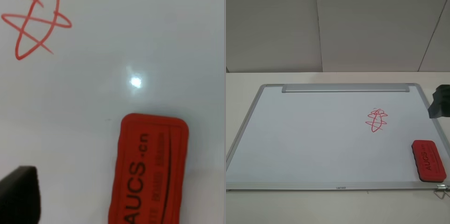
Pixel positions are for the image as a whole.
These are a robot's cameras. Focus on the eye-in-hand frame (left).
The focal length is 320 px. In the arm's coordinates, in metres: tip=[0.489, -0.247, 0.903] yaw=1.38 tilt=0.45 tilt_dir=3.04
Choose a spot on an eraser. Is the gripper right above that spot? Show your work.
Eraser: pixel (151, 173)
Going straight down, the gripper lands at: (148, 143)
Error right in the image ≈ 0.004 m
Error up in the image ≈ -0.024 m
Image right, in the arm's axes = (cos(yaw), sin(yaw)) = (cos(1.38), sin(1.38)) = (0.190, 0.982)
Image up, in the arm's axes = (-sin(yaw), cos(yaw)) = (-0.982, 0.190)
Move = error right · image right + error up · image up = 0.004 · (0.190, 0.982) + (-0.024) · (-0.982, 0.190) = (0.024, -0.001) m
Target = tip + move = (0.489, -0.247) + (0.024, -0.001) = (0.513, -0.248) m
Distance to move = √(0.024² + (-0.001)²) = 0.024 m
Lined up (within 0.02 m)? 0.024 ≥ 0.02, so no
